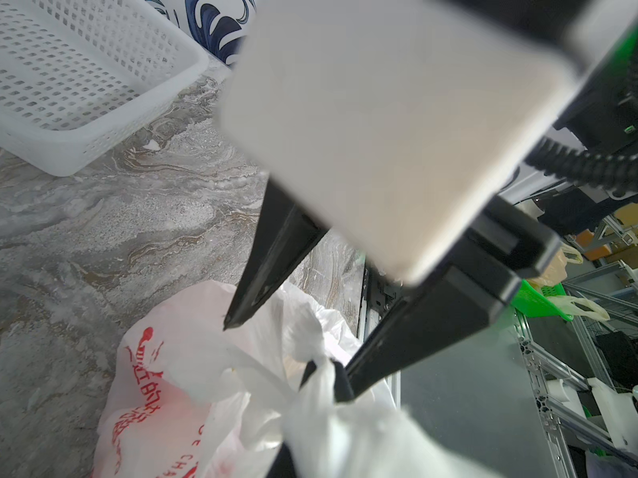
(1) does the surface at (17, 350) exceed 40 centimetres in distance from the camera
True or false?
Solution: false
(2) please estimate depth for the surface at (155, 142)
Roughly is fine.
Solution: 40 centimetres
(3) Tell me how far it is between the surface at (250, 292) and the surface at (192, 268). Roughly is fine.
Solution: 26 centimetres
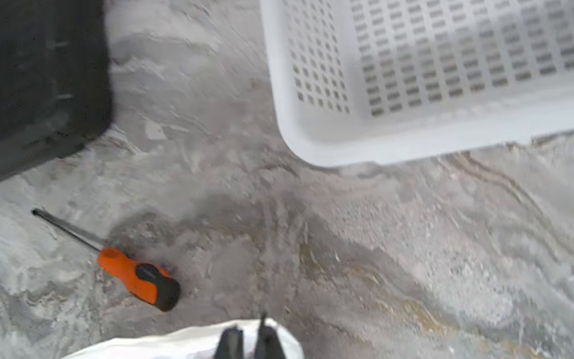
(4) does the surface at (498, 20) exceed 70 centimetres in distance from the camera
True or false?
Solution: false
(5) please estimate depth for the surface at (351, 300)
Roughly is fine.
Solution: 39 centimetres
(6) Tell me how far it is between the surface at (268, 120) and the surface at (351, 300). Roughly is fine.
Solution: 17 centimetres
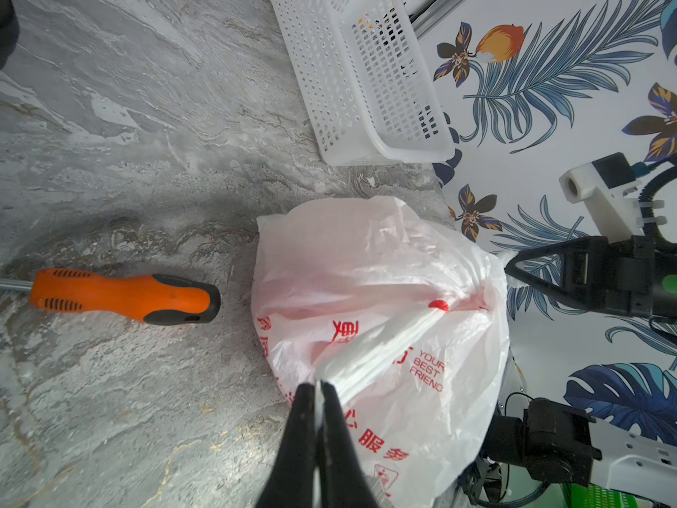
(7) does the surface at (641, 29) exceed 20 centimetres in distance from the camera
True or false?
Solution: true
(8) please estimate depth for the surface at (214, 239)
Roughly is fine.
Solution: 25 centimetres
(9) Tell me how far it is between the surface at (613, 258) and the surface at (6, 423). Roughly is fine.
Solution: 48 centimetres
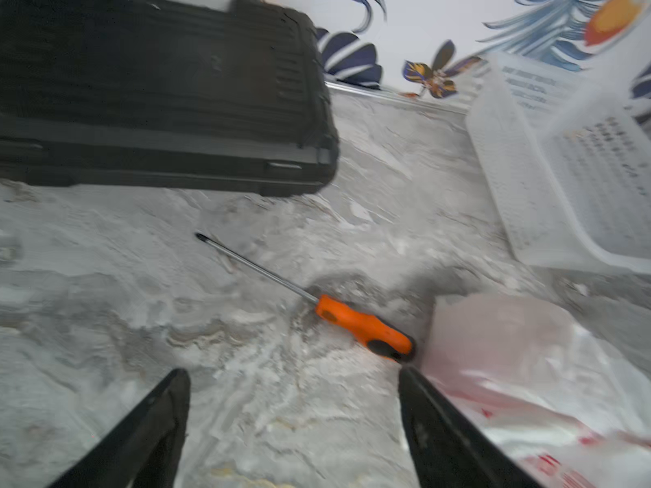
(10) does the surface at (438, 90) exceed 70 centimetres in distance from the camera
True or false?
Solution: false
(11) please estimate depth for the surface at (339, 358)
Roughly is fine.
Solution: 29 centimetres
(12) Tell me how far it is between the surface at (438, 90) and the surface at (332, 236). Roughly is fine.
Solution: 38 centimetres
